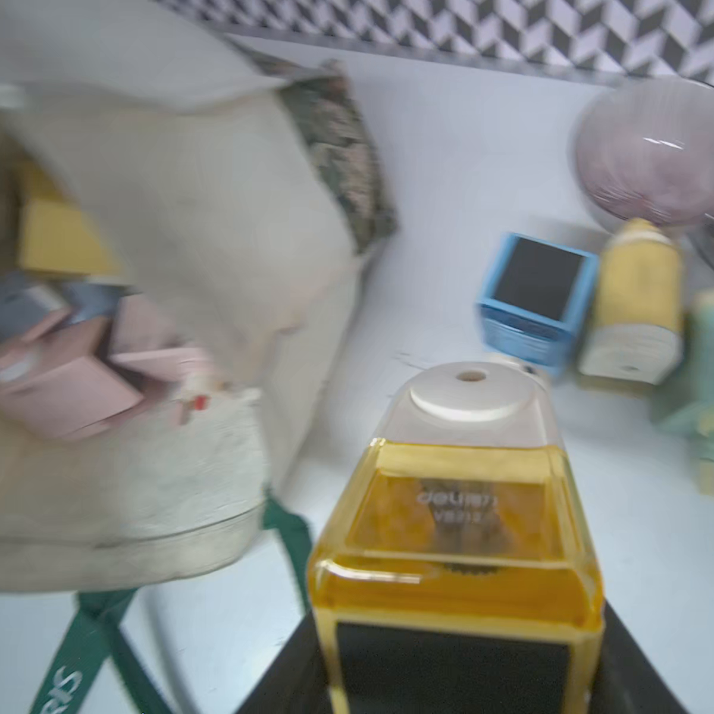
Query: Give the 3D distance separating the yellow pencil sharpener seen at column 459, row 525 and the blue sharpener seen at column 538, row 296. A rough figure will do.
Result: My estimate is 176 millimeters.
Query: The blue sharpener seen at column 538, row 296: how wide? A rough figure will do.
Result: 57 millimeters wide.
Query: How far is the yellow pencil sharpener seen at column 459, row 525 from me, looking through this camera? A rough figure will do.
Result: Approximately 67 millimeters.
